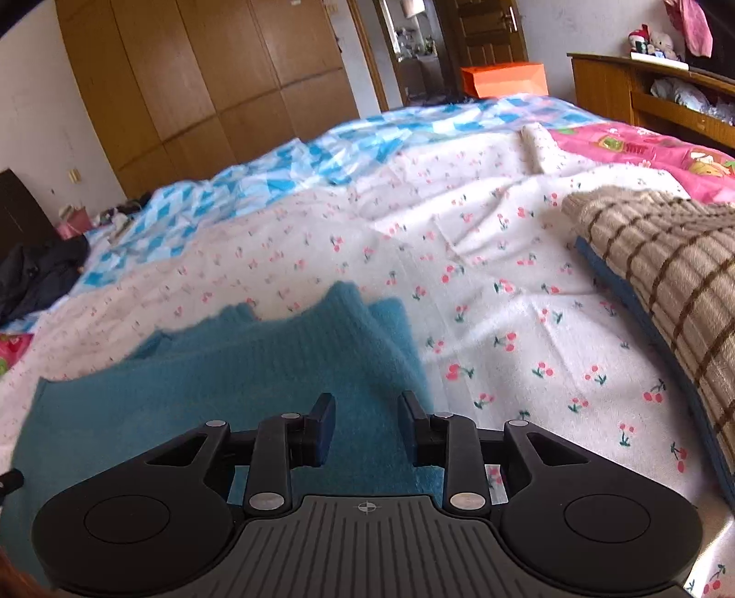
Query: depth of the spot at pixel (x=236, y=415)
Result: 180 mm
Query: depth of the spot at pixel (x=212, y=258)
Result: 401 mm
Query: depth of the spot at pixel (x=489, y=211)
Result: 323 mm
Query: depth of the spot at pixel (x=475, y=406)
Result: 184 mm
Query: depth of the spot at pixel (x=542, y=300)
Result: 191 mm
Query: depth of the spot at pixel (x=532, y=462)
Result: 65 mm
